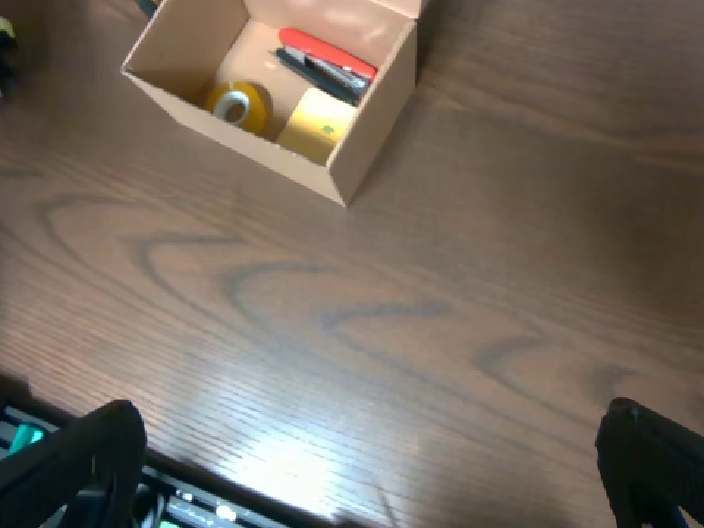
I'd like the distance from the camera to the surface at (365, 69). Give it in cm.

The camera is 43.0 cm from the surface at (365, 69).

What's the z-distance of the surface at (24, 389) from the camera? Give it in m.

Maybe 0.445 m.

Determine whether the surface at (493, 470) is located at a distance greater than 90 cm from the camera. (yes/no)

no

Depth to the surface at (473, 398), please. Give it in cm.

Looks like 39.6 cm.

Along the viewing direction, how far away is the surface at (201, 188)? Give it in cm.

It's about 45.7 cm away.

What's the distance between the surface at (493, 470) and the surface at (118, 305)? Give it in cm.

The distance is about 36.3 cm.

